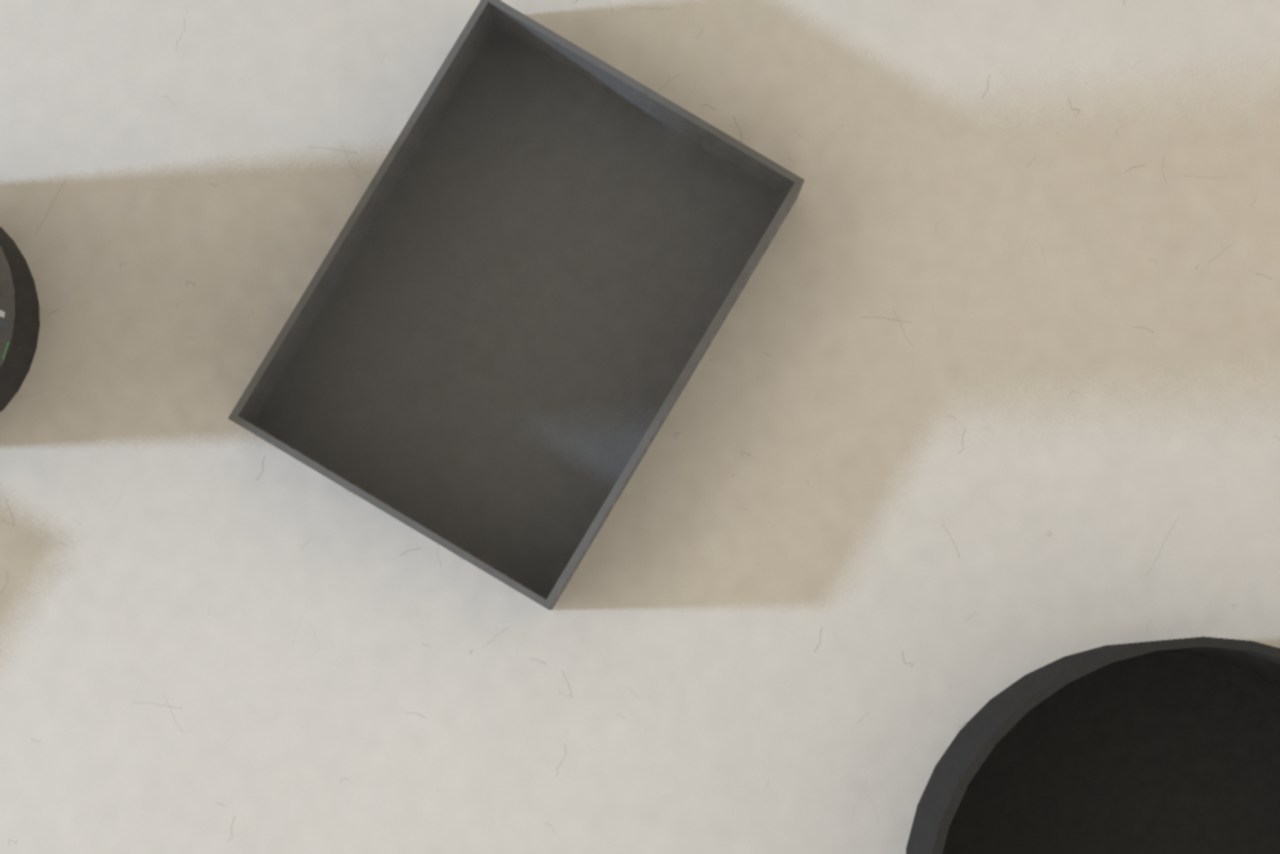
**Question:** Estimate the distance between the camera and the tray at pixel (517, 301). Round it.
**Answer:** 39 inches.

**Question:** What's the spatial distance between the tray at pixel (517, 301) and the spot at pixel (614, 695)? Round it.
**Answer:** 5 inches.

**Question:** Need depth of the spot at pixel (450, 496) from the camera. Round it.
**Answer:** 39 inches.

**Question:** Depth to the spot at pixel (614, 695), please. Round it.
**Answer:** 39 inches.

